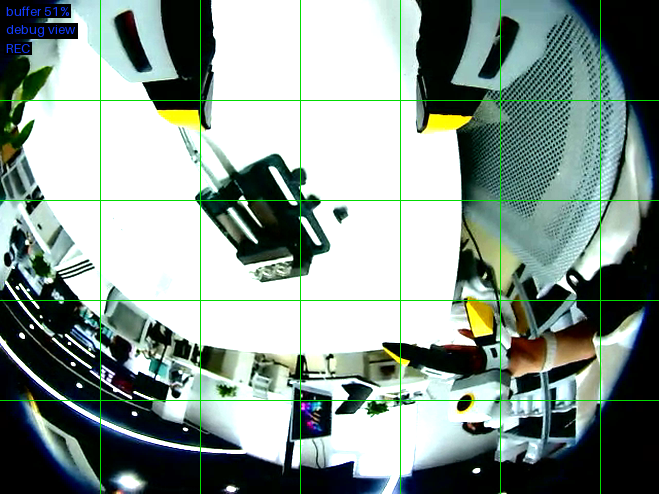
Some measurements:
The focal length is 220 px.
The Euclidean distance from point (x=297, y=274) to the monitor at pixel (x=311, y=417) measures seven hundred eighty-five millimetres.
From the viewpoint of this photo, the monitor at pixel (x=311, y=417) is six hundred fifty millimetres away.
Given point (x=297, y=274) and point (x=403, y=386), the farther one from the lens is point (x=403, y=386).
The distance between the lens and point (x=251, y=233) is two hundred fifty millimetres.
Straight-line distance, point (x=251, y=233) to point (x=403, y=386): two thousand one hundred four millimetres.
